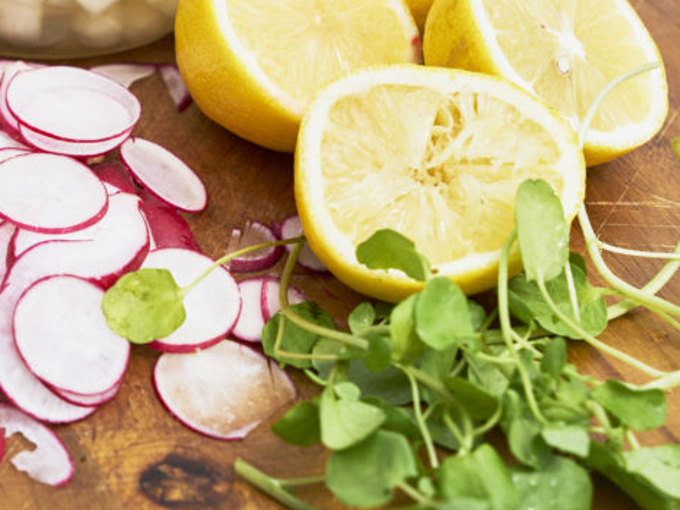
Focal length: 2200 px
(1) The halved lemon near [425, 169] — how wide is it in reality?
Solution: Maybe 6.3 centimetres.
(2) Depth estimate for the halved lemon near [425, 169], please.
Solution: I'd say 48.8 centimetres.
